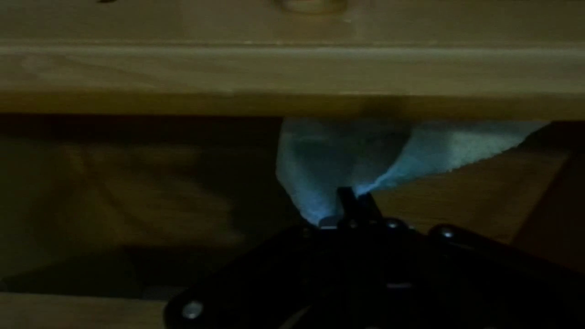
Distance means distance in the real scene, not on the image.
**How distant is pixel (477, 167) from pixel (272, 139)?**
~18.9 cm

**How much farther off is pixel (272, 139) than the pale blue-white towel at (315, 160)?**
The gap is 13.7 cm.

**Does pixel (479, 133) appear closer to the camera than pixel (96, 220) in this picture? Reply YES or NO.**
YES

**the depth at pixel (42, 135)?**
I'd estimate 30.4 cm.

